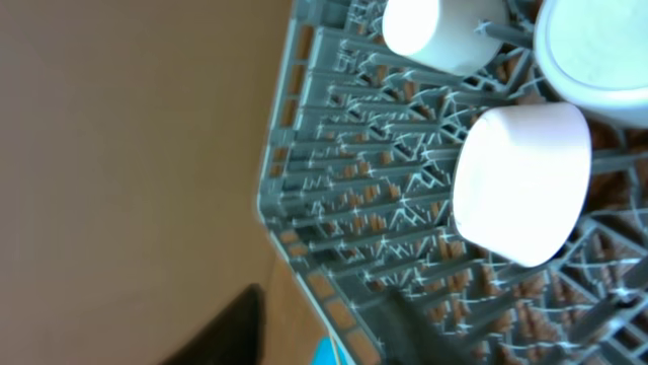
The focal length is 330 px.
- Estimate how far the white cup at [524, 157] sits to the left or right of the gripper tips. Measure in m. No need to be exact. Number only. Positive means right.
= +0.13
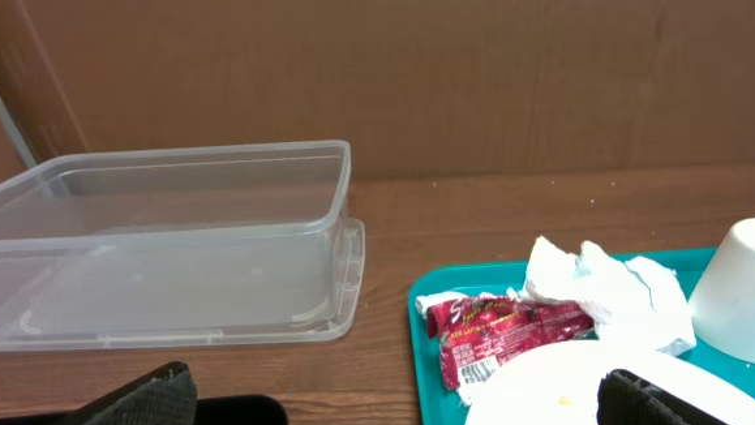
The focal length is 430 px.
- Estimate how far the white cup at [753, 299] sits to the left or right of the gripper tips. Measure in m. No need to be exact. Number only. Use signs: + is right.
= +0.24
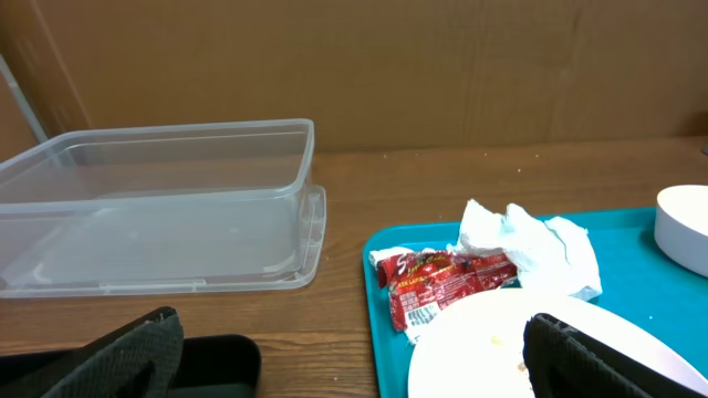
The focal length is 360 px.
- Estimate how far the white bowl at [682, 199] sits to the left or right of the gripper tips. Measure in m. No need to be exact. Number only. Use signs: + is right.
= +0.34
